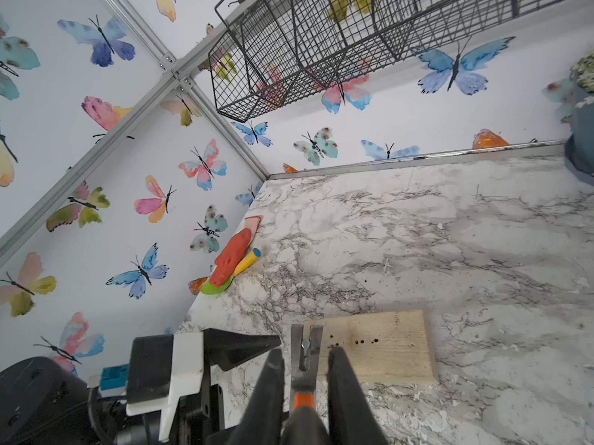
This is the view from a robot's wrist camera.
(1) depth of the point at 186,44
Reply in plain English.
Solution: Maybe 24.4 inches.
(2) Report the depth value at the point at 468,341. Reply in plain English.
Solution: 13.0 inches.
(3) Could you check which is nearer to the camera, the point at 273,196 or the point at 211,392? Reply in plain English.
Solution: The point at 211,392 sits closer.
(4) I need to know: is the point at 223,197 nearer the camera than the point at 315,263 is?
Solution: No
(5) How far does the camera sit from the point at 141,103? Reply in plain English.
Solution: It's 24.6 inches away.
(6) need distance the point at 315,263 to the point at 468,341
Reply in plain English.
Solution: It's about 11.6 inches.
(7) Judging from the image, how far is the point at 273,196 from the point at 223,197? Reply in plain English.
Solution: I'd say 7.0 inches.
